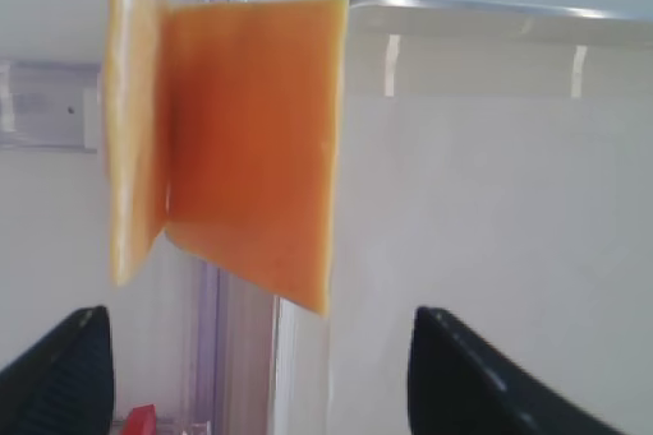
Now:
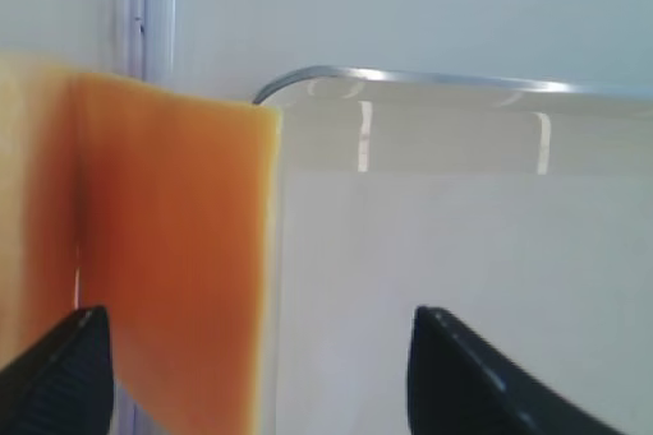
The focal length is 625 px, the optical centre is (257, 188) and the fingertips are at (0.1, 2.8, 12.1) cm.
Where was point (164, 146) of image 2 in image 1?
[251, 47]
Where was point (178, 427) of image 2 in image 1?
[258, 274]
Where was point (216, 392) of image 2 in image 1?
[294, 234]
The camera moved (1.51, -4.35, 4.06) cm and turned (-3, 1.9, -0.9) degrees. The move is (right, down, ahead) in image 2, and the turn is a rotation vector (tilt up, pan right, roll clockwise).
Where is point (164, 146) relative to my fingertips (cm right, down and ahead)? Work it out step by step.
Match in image 1: (251, 47)
Lens distortion: small
With the camera's turn undone = (251, 47) rotated by (3, -1.9, 0.9) degrees = (233, 12)
Parallax in y = 12 − 146 = -134 px
Pixels from centre = 12 − 188 = -176 px
Depth = (focal length × move down − pixels from centre × move ahead) / parallax = (625 × (-4.35) − (-176) × 4.06) / (-134) = (-2718.75 − (-714.56)) / (-134) = -2004.19 / (-134) = 15.0 cm
Right of the camera = (x − centre x) × depth / focal length = (164 − 257) × 15.0 / 625 = -2.2 cm
Down from the camera = (y − centre y) × depth / focal length = (146 − 188) × 15.0 / 625 = -1.0 cm
Offset = (right, down, depth) − fingertips = (-2.2, -1.0, 15.0) − (0.1, 2.8, 12.1) = (-2.3, -3.8, 2.9) cm
Between the fingers? no
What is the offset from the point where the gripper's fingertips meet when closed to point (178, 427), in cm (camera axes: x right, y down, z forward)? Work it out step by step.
Match in image 1: (258, 274)
Lens distortion: small
With the camera's turn undone = (258, 274) rotated by (3, -1.9, 0.9) degrees = (236, 241)
Parallax in y = 241 − 427 = -186 px
Pixels from centre = 241 − 188 = 53 px
Depth = (focal length × move down − pixels from centre × move ahead) / parallax = (625 × (-4.35) − 53 × 4.06) / (-186) = (-2718.75 − 215.18) / (-186) = -2933.93 / (-186) = 15.8 cm
Right of the camera = (x − centre x) × depth / focal length = (178 − 257) × 15.8 / 625 = -2.0 cm
Down from the camera = (y − centre y) × depth / focal length = (427 − 188) × 15.8 / 625 = 6.0 cm
Offset = (right, down, depth) − fingertips = (-2.0, 6.0, 15.8) − (0.1, 2.8, 12.1) = (-2.1, 3.2, 3.7) cm
Between the fingers? no
